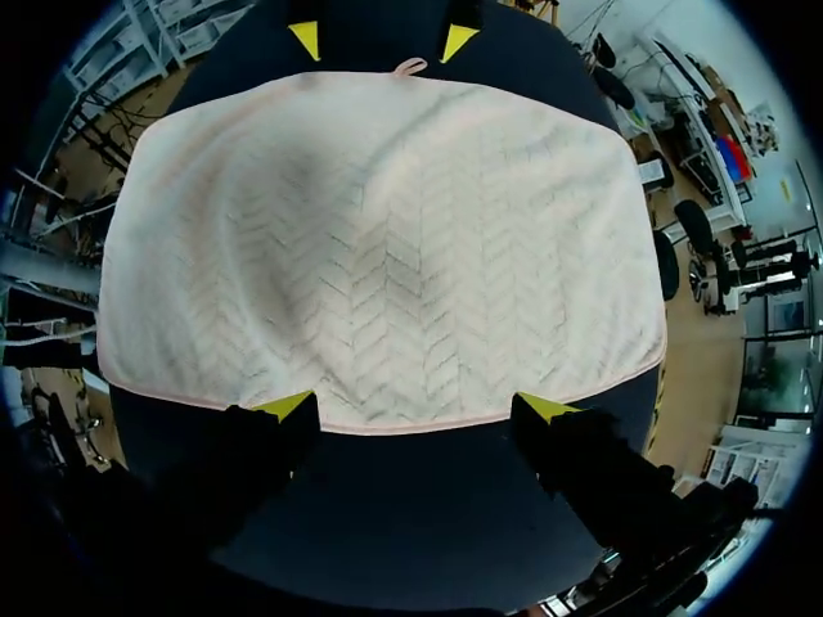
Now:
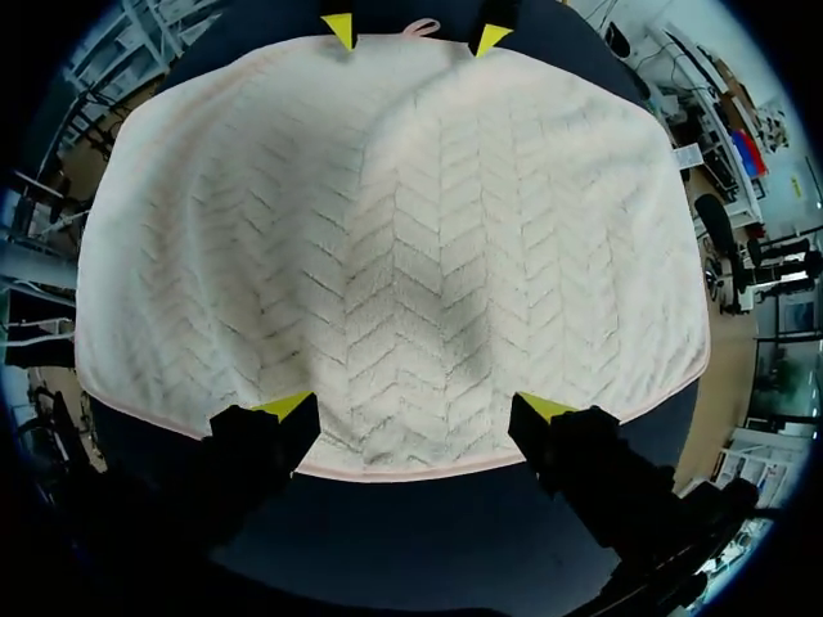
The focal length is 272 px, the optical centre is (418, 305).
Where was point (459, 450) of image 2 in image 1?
[436, 410]
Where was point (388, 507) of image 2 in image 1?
[383, 460]
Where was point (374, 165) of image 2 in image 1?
[372, 198]
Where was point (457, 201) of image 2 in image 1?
[433, 226]
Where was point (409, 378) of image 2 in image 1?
[398, 356]
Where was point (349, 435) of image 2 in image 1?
[354, 398]
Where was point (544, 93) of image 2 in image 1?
[513, 126]
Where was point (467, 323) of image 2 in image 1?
[439, 316]
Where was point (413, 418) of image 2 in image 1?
[401, 385]
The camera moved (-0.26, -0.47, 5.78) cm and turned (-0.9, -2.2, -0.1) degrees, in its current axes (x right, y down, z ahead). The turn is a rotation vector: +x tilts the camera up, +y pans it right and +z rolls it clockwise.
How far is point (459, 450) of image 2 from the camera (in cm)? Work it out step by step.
Match in image 1: (436, 410)
Lens distortion: too large to triangulate
Depth ≈ 13.5 cm
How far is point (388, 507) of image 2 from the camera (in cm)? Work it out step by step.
Match in image 1: (383, 460)
Lens distortion: too large to triangulate
Depth ≈ 13.2 cm
